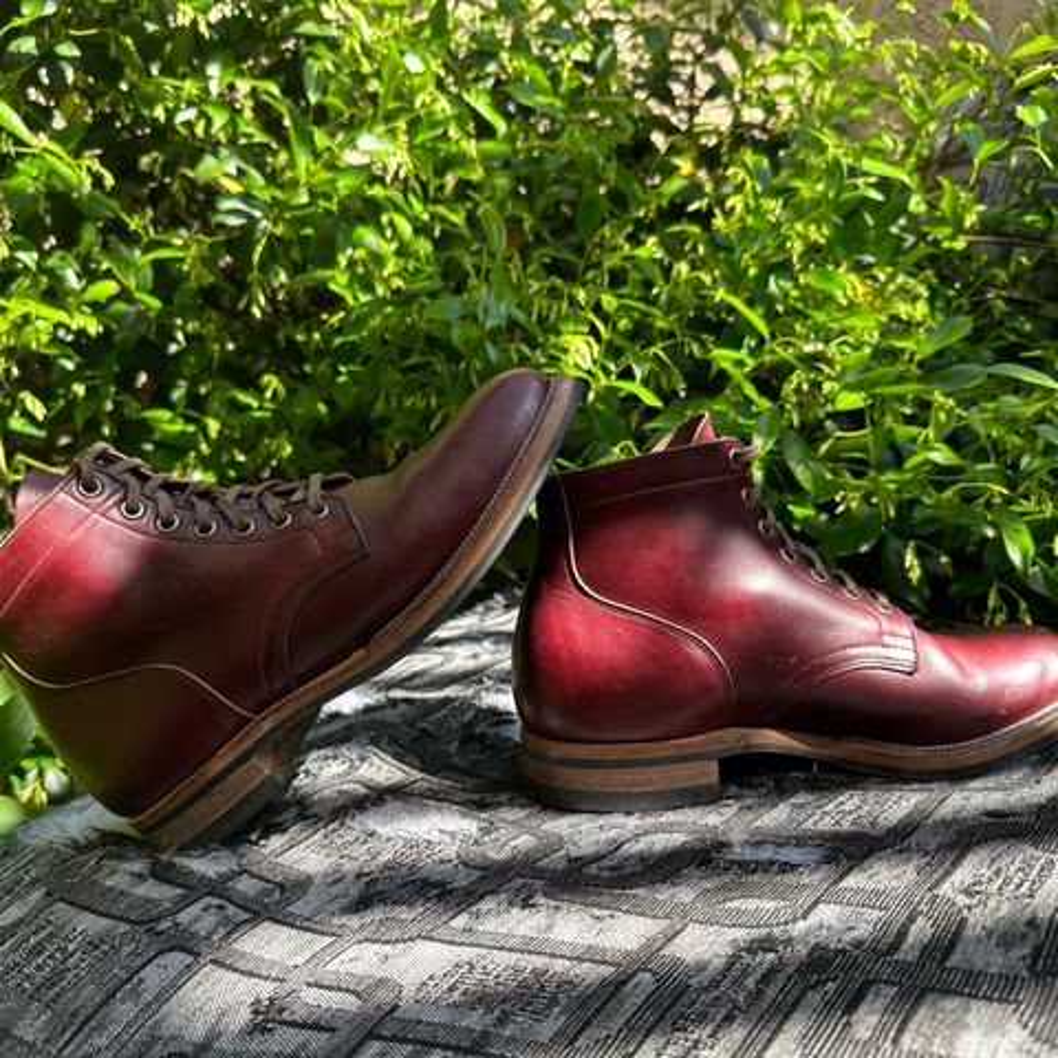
Estimate how far the boot sole at (298, 710) lies from the boot heel at (616, 774) in the physical scene. Round it. Spell it out.
Answer: Fifteen centimetres.
distance camera the boot sole at (298, 710)
Round it. Spell it out.
Answer: Eighty-four centimetres.
Is distance camera to the boot heel counter at (605, 657) smaller than 41 centimetres? Write 1 for yes and 0 for no.
Answer: 0
In this picture, how far from the camera is the boot heel at (616, 774)? Round it. Spell it out.
Answer: Eighty-six centimetres.
For this image, determine the depth of the boot vamp at (417, 521). Round it. Spell it out.
Answer: Eighty-five centimetres.
Assess if the surface at (144, 776) is at a larger distance from the camera than the surface at (497, 702). Write 1 for yes and 0 for no.
Answer: 0
Judge whether the surface at (155, 891) lies more than 36 centimetres away from the camera. Write 1 for yes and 0 for no.
Answer: 1
